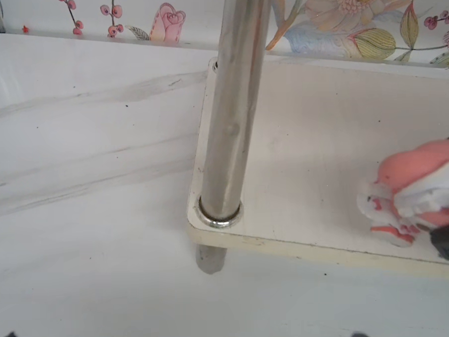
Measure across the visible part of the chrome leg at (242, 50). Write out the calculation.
Physical size ≈ 2.0 cm
Edge pixels: (219, 47), (264, 53)
Size in the image = √((264 − 219)² + (53 − 47)²) = 45 px
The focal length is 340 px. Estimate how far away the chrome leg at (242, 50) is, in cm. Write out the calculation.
Distance from the camera = focal length × physical size / size in the image = 340 × 2.0 / 45 = 15.1 cm
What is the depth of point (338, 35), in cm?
50.1
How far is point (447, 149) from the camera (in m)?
0.13
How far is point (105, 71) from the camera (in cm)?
43.5
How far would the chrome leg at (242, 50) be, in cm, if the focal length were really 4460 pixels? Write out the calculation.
Distance from the camera = focal length × physical size / size in the image = 4460 × 2.0 / 45 = 198.2 cm
